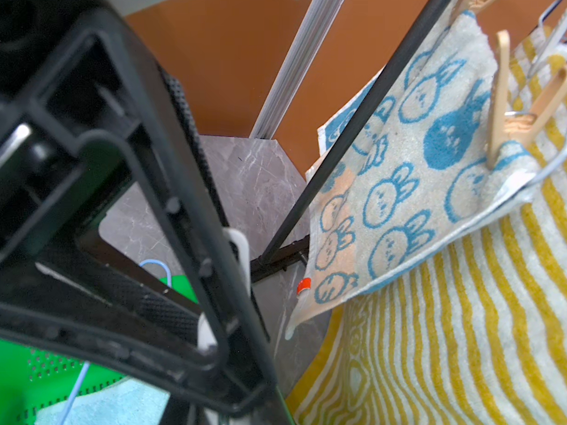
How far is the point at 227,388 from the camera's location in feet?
0.23

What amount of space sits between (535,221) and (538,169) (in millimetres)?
62

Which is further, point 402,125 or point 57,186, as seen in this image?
point 402,125

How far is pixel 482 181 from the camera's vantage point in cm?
22.8

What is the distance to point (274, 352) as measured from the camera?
43.7cm

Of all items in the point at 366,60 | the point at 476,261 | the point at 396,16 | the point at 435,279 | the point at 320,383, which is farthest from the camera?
the point at 366,60

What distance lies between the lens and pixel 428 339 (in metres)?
0.28

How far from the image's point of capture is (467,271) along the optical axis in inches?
10.61

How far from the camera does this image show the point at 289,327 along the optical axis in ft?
1.04

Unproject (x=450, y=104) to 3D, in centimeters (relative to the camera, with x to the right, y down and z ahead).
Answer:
(13.1, -8.3, 28.0)

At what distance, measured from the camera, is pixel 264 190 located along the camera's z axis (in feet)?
2.18

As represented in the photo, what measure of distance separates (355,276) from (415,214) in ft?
0.24

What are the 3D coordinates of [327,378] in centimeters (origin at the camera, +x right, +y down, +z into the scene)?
(5.1, 20.0, 43.0)

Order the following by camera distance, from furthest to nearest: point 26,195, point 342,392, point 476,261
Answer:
point 342,392, point 476,261, point 26,195

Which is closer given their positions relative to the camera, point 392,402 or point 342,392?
point 392,402

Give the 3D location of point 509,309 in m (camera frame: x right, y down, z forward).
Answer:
(0.140, 0.057, 0.232)

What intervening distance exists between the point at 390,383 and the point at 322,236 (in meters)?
0.16

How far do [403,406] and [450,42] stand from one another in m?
0.29

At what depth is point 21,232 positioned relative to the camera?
0.05 m

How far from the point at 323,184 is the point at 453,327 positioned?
0.19m

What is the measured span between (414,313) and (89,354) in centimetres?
29.1

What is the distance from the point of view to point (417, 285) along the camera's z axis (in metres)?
0.32

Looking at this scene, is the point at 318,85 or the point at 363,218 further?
the point at 318,85
